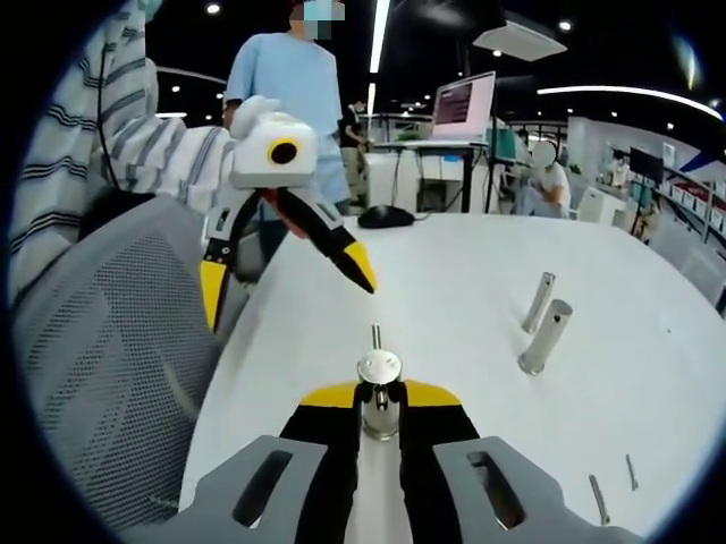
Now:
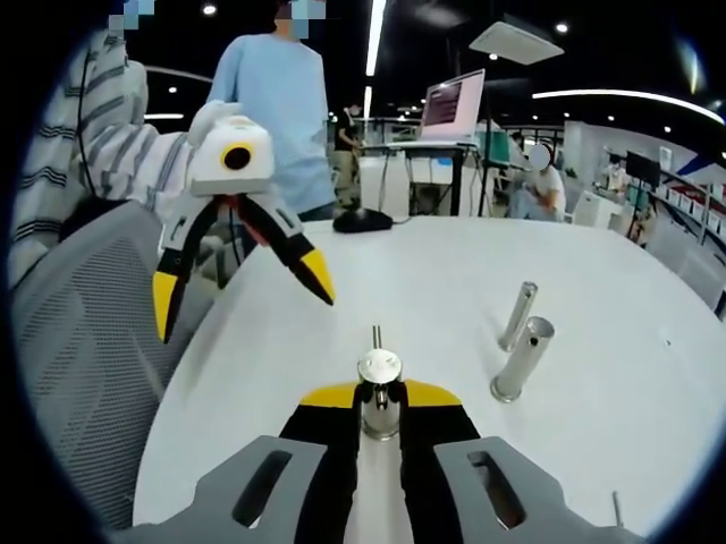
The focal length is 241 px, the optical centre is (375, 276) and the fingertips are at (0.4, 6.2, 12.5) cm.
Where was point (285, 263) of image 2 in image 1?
[326, 254]
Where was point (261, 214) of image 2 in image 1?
[303, 208]
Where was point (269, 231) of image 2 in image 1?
[310, 224]
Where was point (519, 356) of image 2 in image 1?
[542, 334]
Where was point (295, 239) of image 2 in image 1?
[337, 232]
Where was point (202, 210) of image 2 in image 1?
[245, 202]
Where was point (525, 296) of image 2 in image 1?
[546, 284]
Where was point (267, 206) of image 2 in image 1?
[308, 200]
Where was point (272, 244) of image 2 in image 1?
[312, 236]
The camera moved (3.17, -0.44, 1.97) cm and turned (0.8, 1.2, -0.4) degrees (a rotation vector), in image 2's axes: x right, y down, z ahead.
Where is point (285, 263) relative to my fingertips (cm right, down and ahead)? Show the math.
Same point in image 1: (326, 254)
Lens distortion: too large to triangulate
Estimated depth ≈ 19.7 cm
Right of the camera ≈ -7.8 cm
Down from the camera ≈ -1.1 cm
Offset = (right, down, depth) − fingertips = (-7.8, -1.1, 19.7) − (0.4, 6.2, 12.5) = (-8.2, -7.3, 7.2) cm
Would closing now pinch that exact spot? no
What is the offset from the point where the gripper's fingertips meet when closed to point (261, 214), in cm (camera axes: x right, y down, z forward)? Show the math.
Same point in image 1: (303, 208)
Lens distortion: too large to triangulate
Estimated depth ≈ 18.5 cm
Right of the camera ≈ -9.8 cm
Down from the camera ≈ -5.3 cm
Offset = (right, down, depth) − fingertips = (-9.8, -5.3, 18.5) − (0.4, 6.2, 12.5) = (-10.2, -11.5, 6.0) cm
Would closing now pinch that exact spot? no
